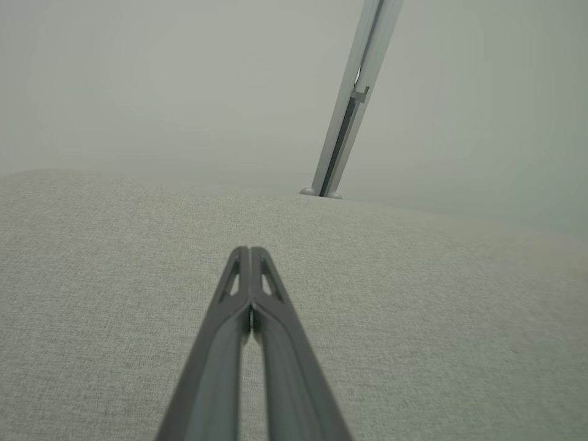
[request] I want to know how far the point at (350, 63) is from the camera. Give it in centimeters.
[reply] 68.9cm
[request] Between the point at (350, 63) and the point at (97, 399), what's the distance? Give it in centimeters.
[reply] 73.8cm
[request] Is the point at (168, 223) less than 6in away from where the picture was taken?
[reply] No
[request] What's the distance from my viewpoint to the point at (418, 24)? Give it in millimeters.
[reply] 658mm
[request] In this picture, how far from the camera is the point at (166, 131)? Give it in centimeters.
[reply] 70.0cm
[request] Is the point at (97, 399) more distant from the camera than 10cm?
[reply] Yes
